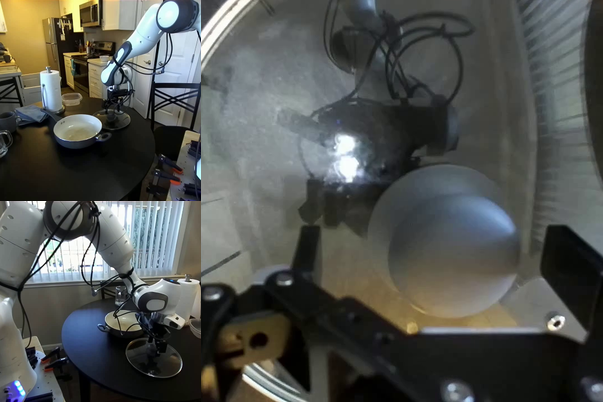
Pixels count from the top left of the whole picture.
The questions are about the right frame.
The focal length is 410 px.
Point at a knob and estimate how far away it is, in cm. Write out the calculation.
Pixel: (452, 254)
Opposite edges: (389, 250), (518, 260)
Size in pixels = √((518 − 389)² + (260 − 250)²) = 129 px
Real size ≈ 4.9 cm
Distance from the camera = focal length × real size / size in pixels = 410 × 4.9 / 129 = 15.6 cm
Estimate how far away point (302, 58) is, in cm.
18.5
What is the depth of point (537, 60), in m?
0.189
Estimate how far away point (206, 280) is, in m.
0.214
